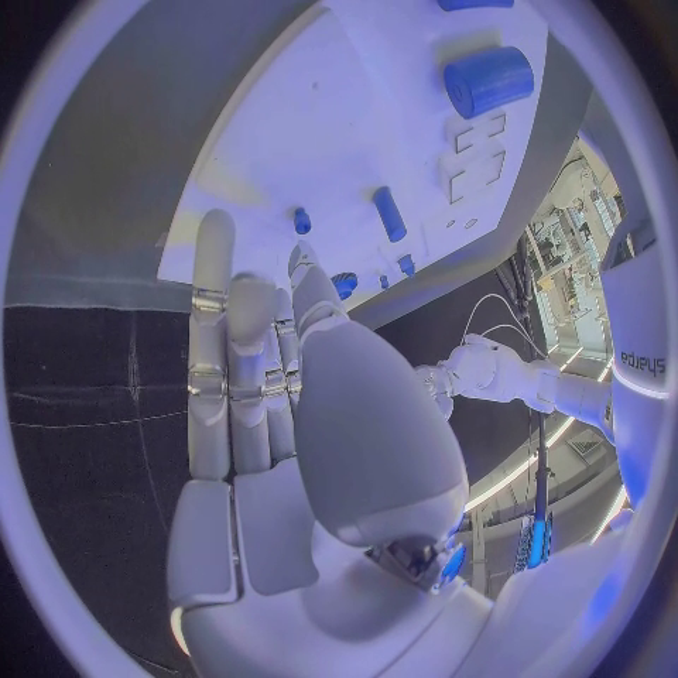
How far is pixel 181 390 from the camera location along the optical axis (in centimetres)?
55.1

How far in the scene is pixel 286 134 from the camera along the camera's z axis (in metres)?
0.092

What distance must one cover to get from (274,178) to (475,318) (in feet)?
2.629

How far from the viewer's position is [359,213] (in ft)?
0.588

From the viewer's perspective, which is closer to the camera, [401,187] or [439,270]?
[401,187]

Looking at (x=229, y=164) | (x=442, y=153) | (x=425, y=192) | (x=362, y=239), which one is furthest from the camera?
(x=362, y=239)

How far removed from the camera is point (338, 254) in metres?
0.234

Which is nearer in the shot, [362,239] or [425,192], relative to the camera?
[425,192]

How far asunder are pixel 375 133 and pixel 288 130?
0.061 m

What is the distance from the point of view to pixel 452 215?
0.209 metres

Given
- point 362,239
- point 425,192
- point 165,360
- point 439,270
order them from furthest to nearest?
point 165,360 > point 439,270 > point 362,239 > point 425,192

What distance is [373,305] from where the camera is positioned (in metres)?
0.507

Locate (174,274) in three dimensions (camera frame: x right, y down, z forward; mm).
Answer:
(-165, -53, 155)

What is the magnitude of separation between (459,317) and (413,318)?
0.194m

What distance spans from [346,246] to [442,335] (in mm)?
640

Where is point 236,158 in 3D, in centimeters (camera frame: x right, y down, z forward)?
(-6.1, -9.2, 9.3)

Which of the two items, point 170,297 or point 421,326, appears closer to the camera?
point 170,297

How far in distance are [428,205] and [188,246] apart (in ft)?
0.836

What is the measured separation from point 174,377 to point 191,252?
62.8 centimetres

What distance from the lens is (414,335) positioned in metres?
0.752

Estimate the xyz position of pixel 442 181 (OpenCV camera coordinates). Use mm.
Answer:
(112, -127, 149)

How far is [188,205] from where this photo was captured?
10.3 cm

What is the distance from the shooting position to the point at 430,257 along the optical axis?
1.043 feet
